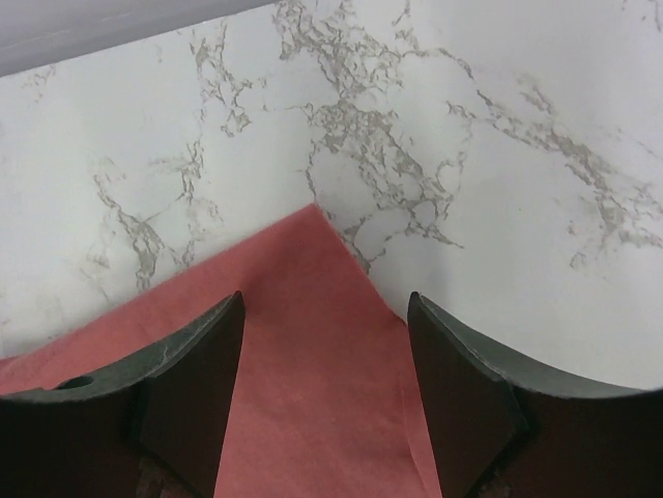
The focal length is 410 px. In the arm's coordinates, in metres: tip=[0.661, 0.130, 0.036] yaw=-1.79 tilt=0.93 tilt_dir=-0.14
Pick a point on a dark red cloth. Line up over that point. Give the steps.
Dark red cloth: pixel (327, 424)
Where the gripper would land: (326, 305)
Error right in the picture ≈ -0.001 m
Error up in the picture ≈ -0.047 m
Picture right, in the arm's axes = (cos(yaw), sin(yaw)) = (cos(-1.79), sin(-1.79)) = (-0.217, -0.976)
Picture up, in the arm's axes = (-sin(yaw), cos(yaw)) = (0.976, -0.217)
Move = error right × picture right + error up × picture up = -0.001 × (-0.217, -0.976) + (-0.047) × (0.976, -0.217) = (-0.046, 0.011) m
Target = tip + move = (0.661, 0.130) + (-0.046, 0.011) = (0.615, 0.141) m
Length of the move = √((-0.046)² + 0.011²) = 0.047 m
Lined up before the move (within 0.02 m)? 0.047 ≥ 0.02, so no
